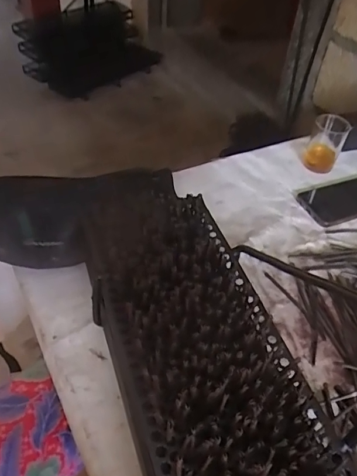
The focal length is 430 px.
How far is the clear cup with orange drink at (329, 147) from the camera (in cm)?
73.3
